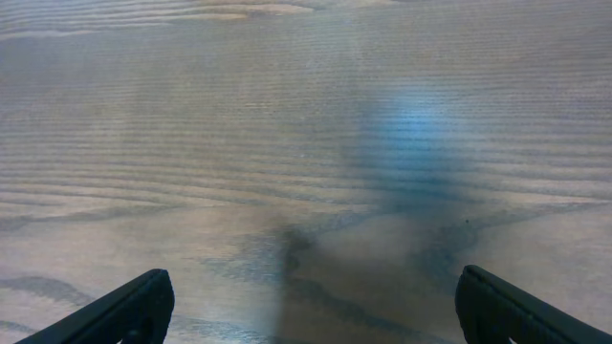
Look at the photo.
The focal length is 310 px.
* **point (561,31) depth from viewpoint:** 22 centimetres
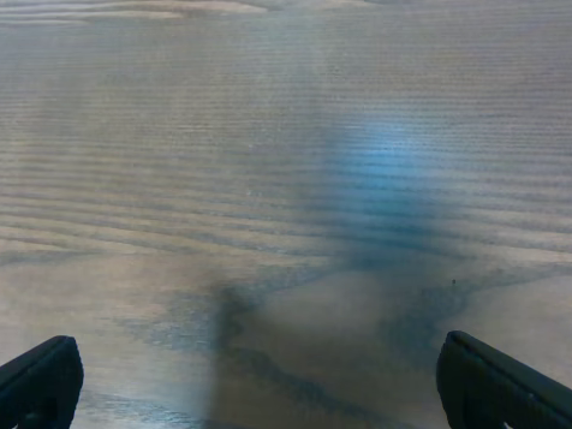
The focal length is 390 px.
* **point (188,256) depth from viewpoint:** 20 centimetres
